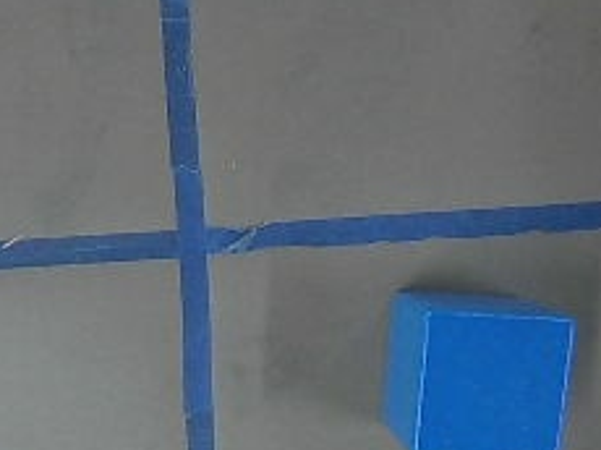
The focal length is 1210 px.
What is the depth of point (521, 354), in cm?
38.5
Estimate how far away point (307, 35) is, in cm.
41.8
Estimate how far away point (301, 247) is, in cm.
42.9
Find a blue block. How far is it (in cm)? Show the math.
Pixel: (476, 362)
Edges: (388, 370), (568, 387)
Size in pixels = √((568 - 388)² + (387 - 370)²) = 181 px
True size ≈ 6.1 cm
Distance from the camera = focal length · true size / size in pixels = 1210 · 6.1 / 181 = 40.8 cm
